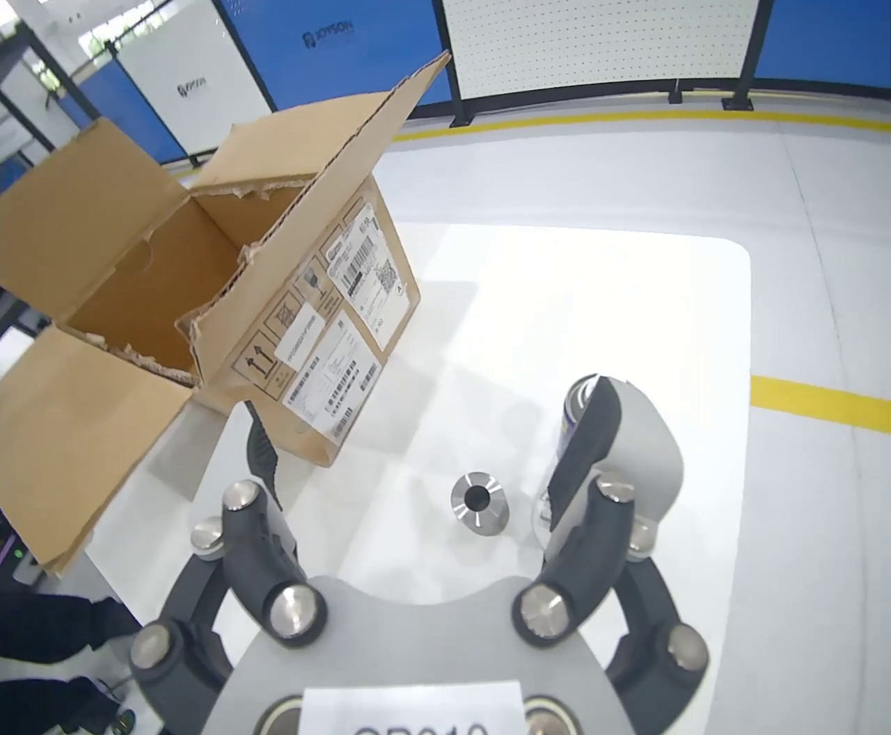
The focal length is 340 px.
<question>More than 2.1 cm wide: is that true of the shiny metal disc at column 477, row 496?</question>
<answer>Yes.</answer>
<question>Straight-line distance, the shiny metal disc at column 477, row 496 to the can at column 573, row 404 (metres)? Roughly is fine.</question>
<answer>They're about 0.09 m apart.</answer>
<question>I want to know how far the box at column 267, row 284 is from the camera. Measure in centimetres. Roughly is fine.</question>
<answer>Depth: 21 cm.</answer>
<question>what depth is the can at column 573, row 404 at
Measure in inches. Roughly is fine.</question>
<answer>About 8 in from the camera.</answer>
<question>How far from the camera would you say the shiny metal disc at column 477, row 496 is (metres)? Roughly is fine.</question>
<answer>Looks like 0.24 m.</answer>
